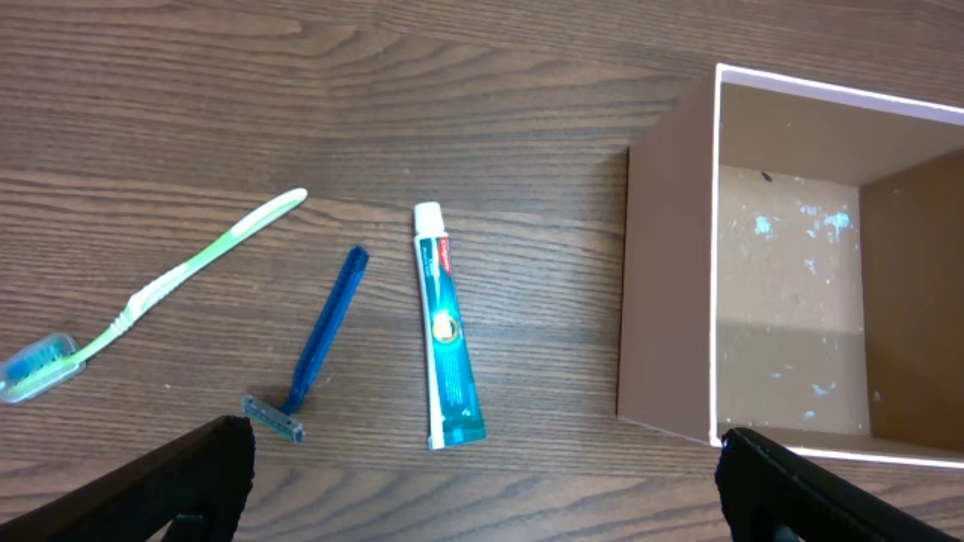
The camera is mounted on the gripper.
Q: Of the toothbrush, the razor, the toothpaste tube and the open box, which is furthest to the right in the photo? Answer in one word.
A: Box
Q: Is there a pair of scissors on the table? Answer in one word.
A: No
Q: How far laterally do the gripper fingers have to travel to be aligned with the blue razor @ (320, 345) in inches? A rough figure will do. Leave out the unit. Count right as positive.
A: -4
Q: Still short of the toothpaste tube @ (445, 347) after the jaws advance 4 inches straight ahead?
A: Yes
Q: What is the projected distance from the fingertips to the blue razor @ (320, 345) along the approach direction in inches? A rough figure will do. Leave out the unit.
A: 7
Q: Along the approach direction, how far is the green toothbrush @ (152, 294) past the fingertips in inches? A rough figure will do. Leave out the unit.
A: 7
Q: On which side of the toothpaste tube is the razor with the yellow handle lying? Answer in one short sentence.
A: The razor's handle is blue, not yellow, and it lies to the left of the tube.
